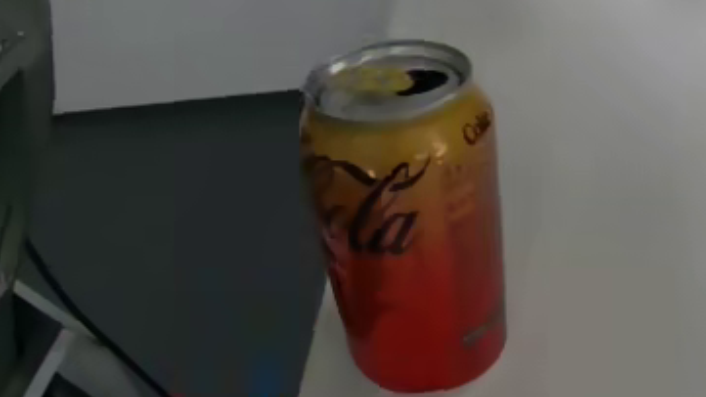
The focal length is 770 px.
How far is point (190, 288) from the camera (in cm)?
171.9
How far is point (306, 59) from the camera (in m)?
2.06
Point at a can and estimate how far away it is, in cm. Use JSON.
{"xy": [401, 171], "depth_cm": 24.4}
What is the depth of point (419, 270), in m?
0.27
